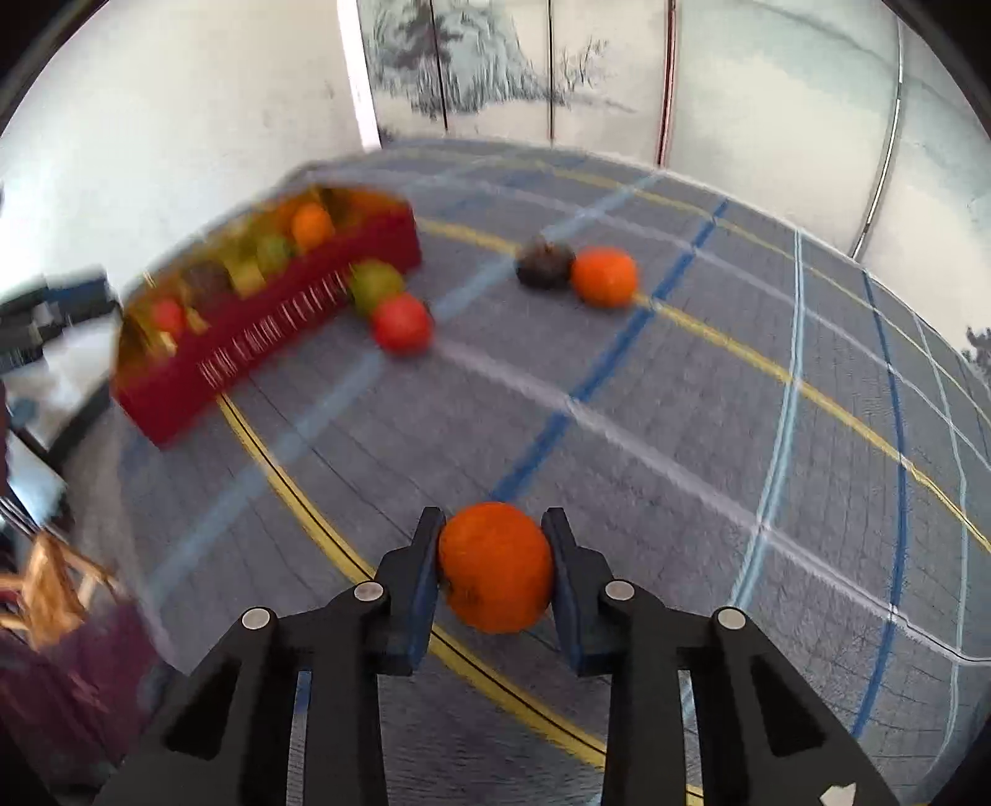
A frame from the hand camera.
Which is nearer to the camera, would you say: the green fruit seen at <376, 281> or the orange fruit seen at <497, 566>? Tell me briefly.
The orange fruit, I think.
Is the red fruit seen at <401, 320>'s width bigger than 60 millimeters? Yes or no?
no
